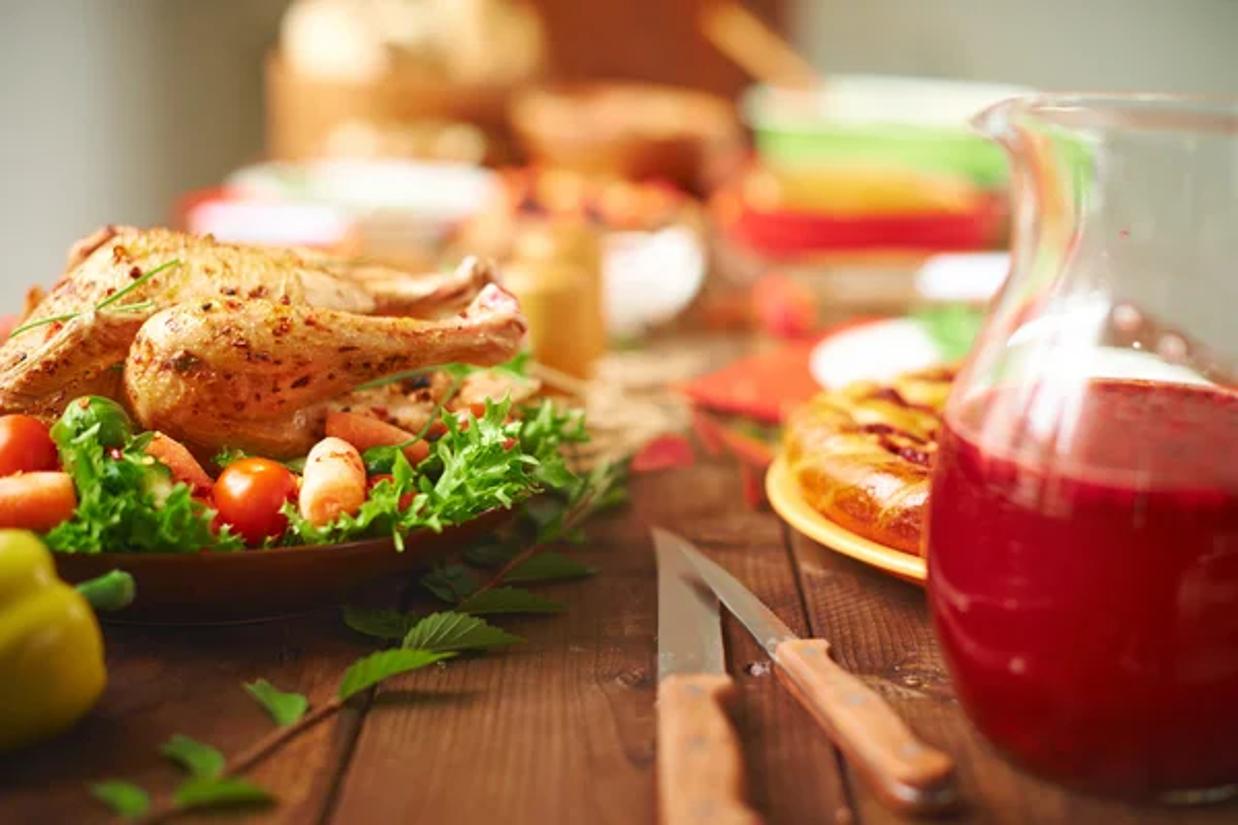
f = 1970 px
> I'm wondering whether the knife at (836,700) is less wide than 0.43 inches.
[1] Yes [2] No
2
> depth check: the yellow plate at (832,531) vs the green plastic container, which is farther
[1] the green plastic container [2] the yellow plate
1
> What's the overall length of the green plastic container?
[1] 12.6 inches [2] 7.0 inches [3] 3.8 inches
1
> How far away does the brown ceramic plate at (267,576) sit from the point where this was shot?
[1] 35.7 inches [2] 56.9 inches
1
